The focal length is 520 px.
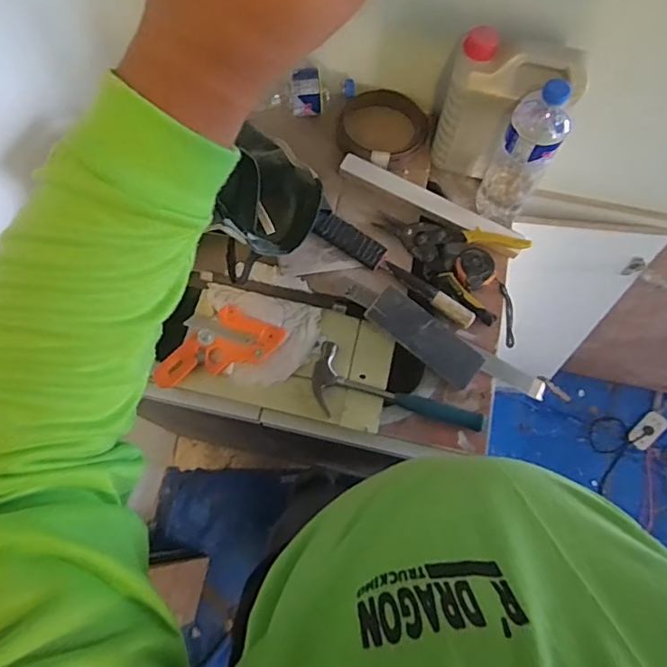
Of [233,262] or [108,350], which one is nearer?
[108,350]

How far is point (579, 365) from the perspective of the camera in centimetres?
163.0

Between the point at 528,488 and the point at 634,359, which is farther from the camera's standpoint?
the point at 634,359

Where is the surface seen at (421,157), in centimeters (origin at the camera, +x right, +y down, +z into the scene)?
(15.2, -30.4, 86.6)

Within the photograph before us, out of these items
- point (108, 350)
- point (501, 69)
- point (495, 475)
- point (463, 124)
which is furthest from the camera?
point (463, 124)

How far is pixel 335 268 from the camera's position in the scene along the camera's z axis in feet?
2.587

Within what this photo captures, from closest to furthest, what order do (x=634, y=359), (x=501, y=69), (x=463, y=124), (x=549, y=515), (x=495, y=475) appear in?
(x=549, y=515) → (x=495, y=475) → (x=501, y=69) → (x=463, y=124) → (x=634, y=359)

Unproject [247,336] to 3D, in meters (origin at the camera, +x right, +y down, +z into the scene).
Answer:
(-0.123, 0.001, 0.760)

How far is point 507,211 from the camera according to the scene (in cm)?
83.8

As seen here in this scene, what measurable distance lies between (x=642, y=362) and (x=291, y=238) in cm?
126.0

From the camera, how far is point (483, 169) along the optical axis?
32.33 inches

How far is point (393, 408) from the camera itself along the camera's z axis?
2.476 ft

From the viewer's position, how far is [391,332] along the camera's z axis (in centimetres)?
74.8

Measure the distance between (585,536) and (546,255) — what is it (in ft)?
3.496

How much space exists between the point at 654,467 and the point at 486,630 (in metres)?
1.641

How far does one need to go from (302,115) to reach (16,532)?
79.6cm

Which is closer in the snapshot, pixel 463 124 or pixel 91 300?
pixel 91 300

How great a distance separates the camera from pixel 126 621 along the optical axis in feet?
0.738

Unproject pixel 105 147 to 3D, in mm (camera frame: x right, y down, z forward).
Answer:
(-95, -78, 212)

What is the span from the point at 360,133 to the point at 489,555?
31.42 inches

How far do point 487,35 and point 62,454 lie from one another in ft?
2.302

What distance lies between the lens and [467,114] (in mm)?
746

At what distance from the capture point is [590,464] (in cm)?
157.3
